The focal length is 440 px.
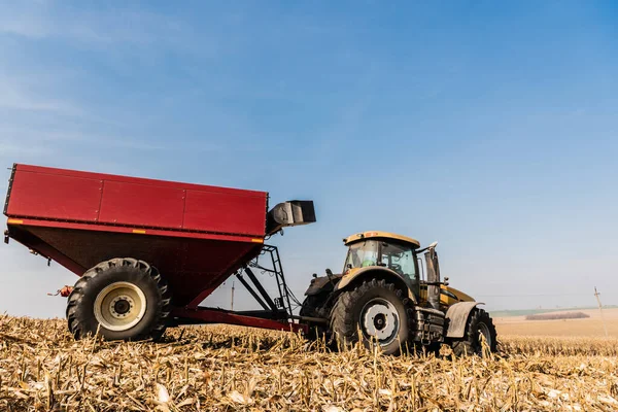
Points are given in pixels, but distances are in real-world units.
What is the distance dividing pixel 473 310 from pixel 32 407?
7324 mm

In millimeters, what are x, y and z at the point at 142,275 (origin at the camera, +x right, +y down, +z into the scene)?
(-2400, 1003, 6293)

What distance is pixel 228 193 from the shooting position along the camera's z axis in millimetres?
7000

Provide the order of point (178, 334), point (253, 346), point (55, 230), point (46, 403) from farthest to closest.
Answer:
point (178, 334)
point (253, 346)
point (55, 230)
point (46, 403)

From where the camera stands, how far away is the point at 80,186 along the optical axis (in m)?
6.36

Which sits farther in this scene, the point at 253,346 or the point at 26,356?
the point at 253,346

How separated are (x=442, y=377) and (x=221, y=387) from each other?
7.86 ft

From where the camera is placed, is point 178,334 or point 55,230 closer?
point 55,230

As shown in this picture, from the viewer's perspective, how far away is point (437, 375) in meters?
4.92

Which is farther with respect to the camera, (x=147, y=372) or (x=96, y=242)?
(x=96, y=242)

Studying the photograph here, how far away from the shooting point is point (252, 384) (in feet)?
11.6

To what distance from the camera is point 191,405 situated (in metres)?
3.32

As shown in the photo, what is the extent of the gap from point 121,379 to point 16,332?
3893mm

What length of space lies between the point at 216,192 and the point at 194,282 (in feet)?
5.03

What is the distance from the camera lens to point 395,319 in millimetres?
7398

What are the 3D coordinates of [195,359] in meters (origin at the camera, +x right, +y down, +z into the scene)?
(-1.30, 1.76, 4.98)

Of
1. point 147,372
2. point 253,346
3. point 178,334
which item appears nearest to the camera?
point 147,372

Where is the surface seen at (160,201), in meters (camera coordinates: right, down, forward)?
(-2.27, -0.07, 6.66)

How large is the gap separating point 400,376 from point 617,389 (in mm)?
2512

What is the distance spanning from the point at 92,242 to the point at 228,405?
4.14 meters

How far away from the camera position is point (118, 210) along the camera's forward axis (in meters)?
6.45

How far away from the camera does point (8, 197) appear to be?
606 cm

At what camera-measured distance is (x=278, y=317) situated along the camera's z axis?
7.95 meters
